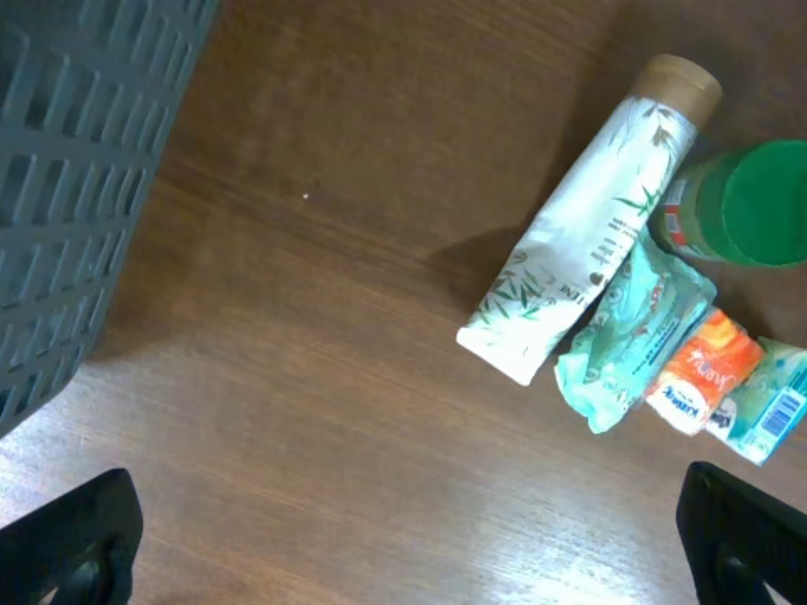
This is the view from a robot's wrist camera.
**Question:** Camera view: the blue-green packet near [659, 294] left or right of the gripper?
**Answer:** right

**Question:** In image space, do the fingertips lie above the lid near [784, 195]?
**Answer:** no

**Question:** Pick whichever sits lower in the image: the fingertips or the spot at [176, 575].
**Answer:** the spot at [176, 575]

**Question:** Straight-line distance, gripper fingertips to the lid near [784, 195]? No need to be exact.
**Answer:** approximately 28 cm

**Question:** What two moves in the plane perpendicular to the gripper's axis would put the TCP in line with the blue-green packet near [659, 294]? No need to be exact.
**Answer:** 15 cm to the right, then 7 cm down

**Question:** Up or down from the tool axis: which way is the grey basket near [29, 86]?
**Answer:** up

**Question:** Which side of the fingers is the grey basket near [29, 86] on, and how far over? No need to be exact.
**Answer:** 12 cm to the left

